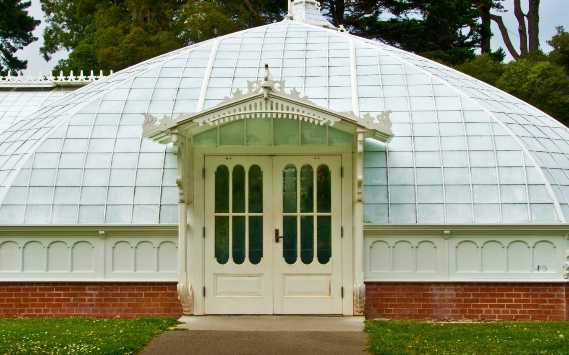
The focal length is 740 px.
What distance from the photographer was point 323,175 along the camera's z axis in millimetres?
11527

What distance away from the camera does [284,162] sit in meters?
11.5

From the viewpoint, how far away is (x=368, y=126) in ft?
35.4

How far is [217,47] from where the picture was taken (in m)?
14.6

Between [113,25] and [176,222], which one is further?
[113,25]

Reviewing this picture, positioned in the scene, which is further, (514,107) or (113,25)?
(113,25)

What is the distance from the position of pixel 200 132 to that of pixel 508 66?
2406cm

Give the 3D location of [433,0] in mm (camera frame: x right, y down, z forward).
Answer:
(6710, -7965, 33098)

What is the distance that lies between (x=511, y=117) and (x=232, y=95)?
5.30 meters

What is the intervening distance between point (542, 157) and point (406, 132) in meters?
2.26

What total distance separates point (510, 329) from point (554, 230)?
6.04 ft

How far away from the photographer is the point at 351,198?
11467 mm

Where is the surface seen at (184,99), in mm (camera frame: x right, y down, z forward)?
(-1804, -1401, 13246)

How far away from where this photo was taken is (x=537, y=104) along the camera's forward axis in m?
30.9

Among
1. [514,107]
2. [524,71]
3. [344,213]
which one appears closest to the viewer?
[344,213]

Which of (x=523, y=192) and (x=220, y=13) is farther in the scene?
(x=220, y=13)

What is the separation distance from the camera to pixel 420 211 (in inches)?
456

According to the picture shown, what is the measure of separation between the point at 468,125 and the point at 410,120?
966 millimetres

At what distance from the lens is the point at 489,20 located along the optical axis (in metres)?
38.9

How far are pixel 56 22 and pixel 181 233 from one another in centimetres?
3521

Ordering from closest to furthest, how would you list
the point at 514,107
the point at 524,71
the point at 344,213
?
the point at 344,213
the point at 514,107
the point at 524,71

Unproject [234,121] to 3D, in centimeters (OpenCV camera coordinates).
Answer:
(-77, -86, 1143)

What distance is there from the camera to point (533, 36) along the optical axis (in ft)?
127
